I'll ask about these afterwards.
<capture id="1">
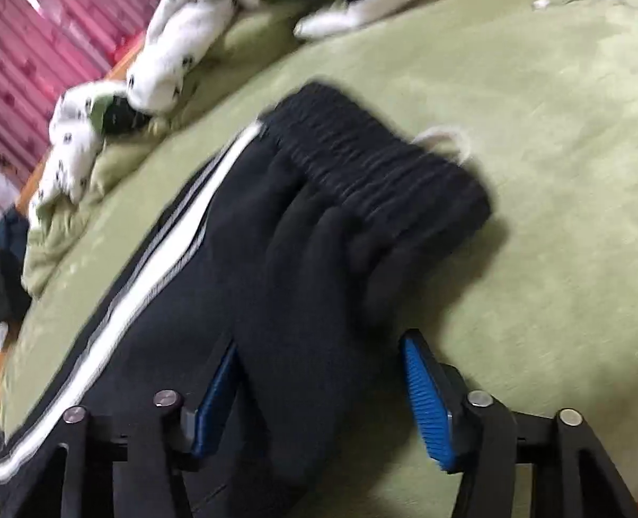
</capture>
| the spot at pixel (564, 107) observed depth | 13.7 centimeters |
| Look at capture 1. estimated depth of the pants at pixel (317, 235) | 12.7 centimeters |
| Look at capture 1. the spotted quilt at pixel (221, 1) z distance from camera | 44.6 centimeters |
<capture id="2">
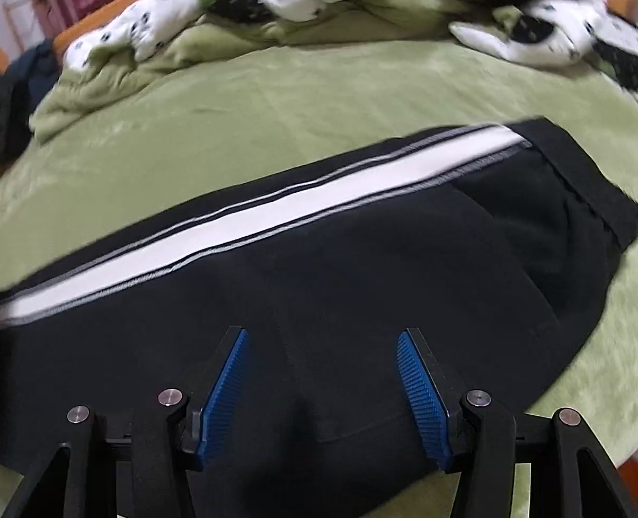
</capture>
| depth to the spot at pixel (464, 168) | 24.0 centimeters |
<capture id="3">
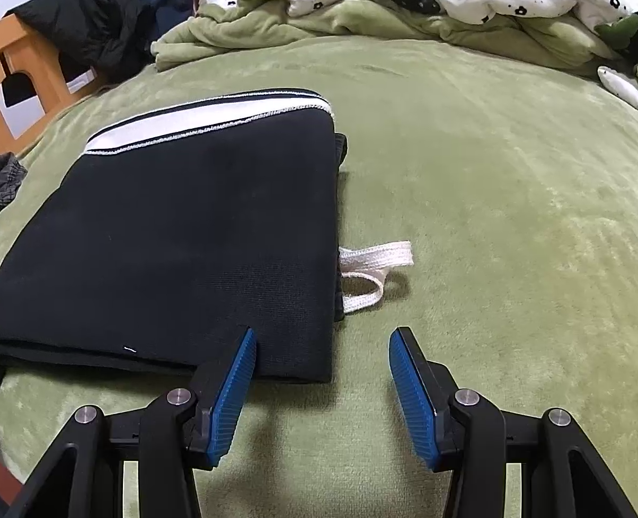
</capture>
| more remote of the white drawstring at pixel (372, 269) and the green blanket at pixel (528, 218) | The green blanket |
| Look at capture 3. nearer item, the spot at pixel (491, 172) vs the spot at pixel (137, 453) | The spot at pixel (137, 453) |
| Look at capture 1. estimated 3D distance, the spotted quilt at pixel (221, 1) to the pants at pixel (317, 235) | 59.2 centimeters |
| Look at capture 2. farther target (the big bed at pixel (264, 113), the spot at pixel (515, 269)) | The big bed at pixel (264, 113) |
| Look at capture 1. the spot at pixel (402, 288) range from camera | 11.3 centimeters |
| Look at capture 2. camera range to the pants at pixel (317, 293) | 22.5 centimeters |
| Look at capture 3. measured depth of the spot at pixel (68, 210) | 21.7 centimeters |
